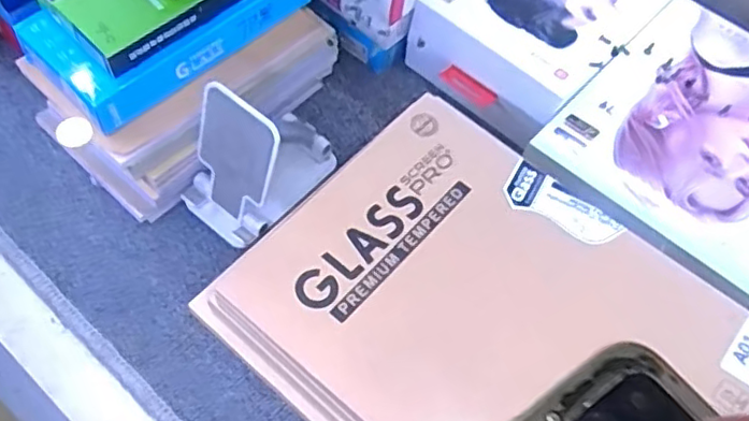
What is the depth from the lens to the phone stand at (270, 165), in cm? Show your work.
Edge pixels: (204, 87), (318, 186)
Actual size across the view: about 10.6 cm
Size in pixels = sqrt((318 - 204)^2 + (186 - 87)^2) = 151 px
Focal length: about 650 px
Depth = focal length * actual size / size in pixels = 650 * 10.6 / 151 = 45.6 cm
